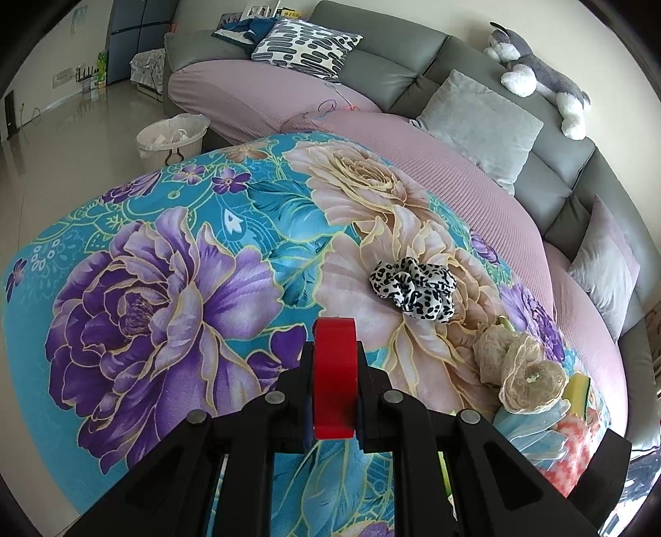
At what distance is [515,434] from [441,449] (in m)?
0.184

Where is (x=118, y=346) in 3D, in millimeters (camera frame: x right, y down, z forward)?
(-143, 42, 125)

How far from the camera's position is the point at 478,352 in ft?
0.694

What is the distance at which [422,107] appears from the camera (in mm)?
751

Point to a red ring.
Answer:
(333, 378)

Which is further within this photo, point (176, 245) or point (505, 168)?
point (505, 168)

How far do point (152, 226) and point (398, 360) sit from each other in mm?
241

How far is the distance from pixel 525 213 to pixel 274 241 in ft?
2.729

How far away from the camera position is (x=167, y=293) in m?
0.159

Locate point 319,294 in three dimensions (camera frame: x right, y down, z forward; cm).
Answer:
(-0.8, 0.8, 20.5)

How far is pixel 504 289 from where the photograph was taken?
1.012 ft

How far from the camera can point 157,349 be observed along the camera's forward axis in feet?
0.450

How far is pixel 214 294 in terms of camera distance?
6.88 inches

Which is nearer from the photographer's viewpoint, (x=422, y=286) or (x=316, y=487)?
(x=316, y=487)

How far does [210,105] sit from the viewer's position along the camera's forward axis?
1.963 ft

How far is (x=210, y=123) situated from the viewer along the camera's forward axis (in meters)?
0.625

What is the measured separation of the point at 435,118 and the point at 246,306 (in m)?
0.802

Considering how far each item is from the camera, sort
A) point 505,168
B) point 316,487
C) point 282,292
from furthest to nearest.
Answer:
1. point 505,168
2. point 282,292
3. point 316,487
